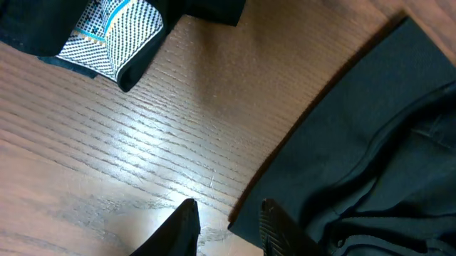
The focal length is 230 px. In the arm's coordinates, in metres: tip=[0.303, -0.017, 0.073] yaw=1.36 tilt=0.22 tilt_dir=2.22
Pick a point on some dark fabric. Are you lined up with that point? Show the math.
Dark fabric: at (363, 164)
Going straight down, the gripper lands at: (212, 140)
Offset right in the picture ≈ 0.123 m
Offset up in the picture ≈ -0.021 m
Picture right, in the arm's axes = (cos(yaw), sin(yaw)) = (cos(1.36), sin(1.36)) = (0.209, 0.978)
Picture up, in the arm's axes = (-sin(yaw), cos(yaw)) = (-0.978, 0.209)
Move = offset right × picture right + offset up × picture up = 0.123 × (0.209, 0.978) + (-0.021) × (-0.978, 0.209) = (0.046, 0.116) m
Target = tip + move = (0.303, -0.017) + (0.046, 0.116) = (0.349, 0.099) m
Distance to move = √(0.046² + 0.116²) = 0.125 m
Lined up (within 0.02 m)? 0.125 ≥ 0.02, so no
